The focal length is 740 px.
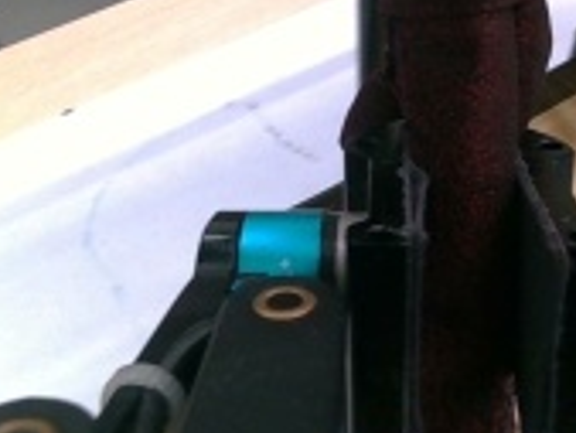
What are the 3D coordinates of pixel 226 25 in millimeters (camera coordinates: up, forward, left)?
(85, 331, 27)

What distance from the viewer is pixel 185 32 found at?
330 millimetres

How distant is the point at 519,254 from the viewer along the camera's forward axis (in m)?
0.088

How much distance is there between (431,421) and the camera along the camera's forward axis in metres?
0.092

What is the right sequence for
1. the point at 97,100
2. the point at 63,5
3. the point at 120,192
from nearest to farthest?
the point at 120,192, the point at 97,100, the point at 63,5

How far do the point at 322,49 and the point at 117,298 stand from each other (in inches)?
4.84

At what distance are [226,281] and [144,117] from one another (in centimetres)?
20.3

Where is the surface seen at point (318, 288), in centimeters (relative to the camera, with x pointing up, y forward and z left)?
(-0.7, 7.4, -0.3)

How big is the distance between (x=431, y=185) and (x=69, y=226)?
0.190m

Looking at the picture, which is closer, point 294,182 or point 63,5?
point 294,182

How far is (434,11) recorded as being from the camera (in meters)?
0.076

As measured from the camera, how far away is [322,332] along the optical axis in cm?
6.8

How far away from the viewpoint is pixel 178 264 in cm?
24.2

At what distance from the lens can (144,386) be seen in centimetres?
7.0

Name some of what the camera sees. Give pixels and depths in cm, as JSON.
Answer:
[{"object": "plain necktie", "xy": [461, 86], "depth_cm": 7.7}]

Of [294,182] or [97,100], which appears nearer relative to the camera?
[294,182]

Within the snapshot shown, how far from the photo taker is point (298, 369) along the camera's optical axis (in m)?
0.063

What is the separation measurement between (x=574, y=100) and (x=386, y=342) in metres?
0.195
